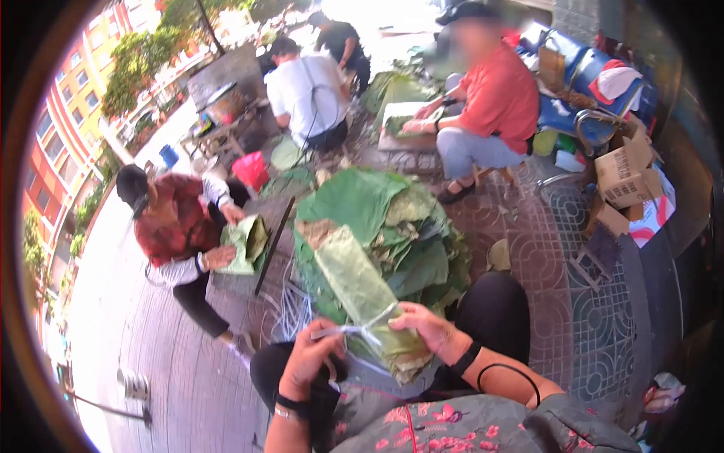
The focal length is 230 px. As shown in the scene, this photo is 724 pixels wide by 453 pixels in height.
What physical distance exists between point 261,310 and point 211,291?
1.476 feet

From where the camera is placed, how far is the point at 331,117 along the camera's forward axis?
1140 millimetres

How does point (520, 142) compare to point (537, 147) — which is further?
point (537, 147)

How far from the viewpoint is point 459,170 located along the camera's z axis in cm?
90.4

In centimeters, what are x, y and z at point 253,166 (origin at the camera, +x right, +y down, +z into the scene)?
(-85.8, -44.3, 144.5)

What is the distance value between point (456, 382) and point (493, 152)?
2.897 feet

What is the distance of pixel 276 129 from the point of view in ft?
6.476

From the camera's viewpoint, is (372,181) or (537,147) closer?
(372,181)

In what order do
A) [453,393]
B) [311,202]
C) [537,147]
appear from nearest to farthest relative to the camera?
[453,393]
[311,202]
[537,147]

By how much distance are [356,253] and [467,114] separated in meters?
0.724

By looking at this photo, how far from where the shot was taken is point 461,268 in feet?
2.997

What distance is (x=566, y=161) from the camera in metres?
1.074

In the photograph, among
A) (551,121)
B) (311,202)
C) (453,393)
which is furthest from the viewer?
(551,121)

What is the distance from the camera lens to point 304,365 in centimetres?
32.3

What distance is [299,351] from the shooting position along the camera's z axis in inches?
13.25

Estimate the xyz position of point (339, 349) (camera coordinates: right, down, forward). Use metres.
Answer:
(-0.062, 0.215, 0.370)

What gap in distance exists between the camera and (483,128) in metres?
0.784

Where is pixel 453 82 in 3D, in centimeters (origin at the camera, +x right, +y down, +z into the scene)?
(44.6, -81.9, 106.4)

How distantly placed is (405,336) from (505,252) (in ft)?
2.641

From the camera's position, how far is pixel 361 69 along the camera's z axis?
5.994ft

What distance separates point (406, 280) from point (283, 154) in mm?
1499

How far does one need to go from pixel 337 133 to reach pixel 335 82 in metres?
0.337
